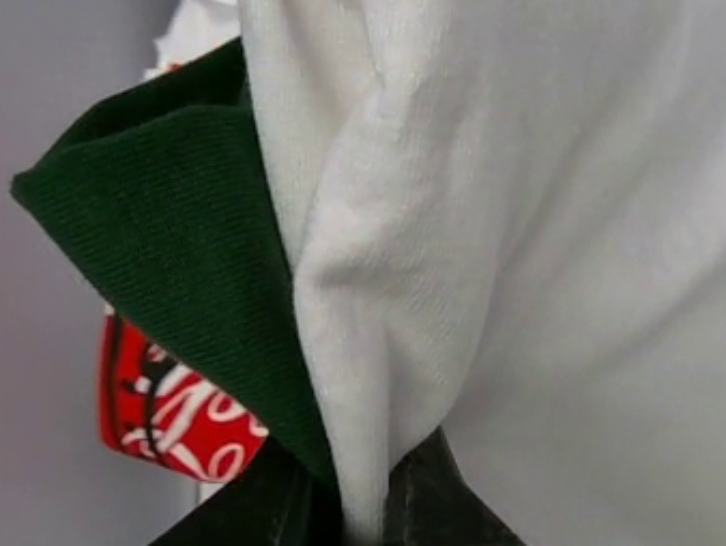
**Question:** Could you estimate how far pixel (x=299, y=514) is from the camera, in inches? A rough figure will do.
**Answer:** 4 inches

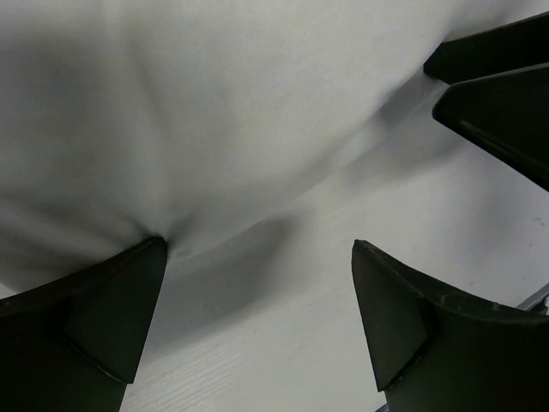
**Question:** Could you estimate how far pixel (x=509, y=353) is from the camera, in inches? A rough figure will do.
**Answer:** 2 inches

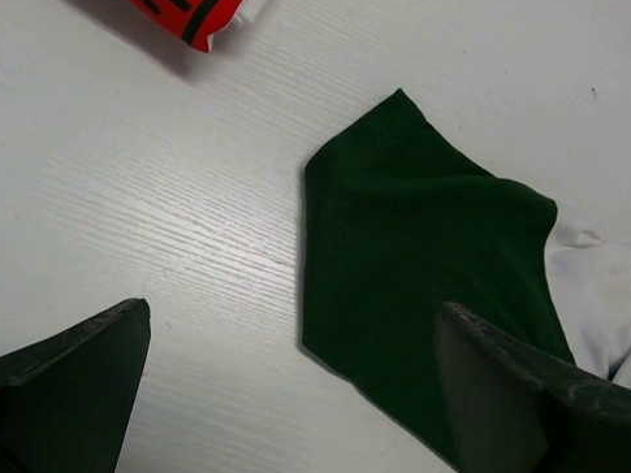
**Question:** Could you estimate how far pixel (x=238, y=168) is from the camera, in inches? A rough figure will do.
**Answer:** 12 inches

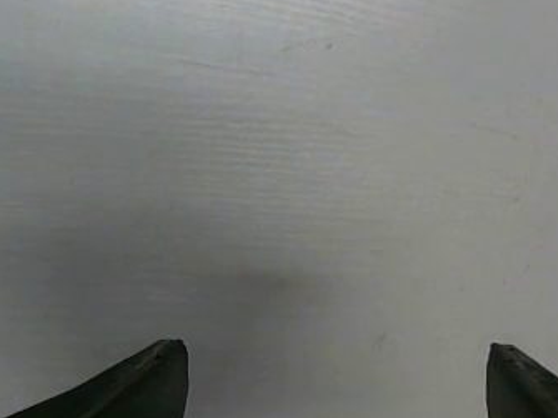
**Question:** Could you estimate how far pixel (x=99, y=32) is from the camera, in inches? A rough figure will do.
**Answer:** 8 inches

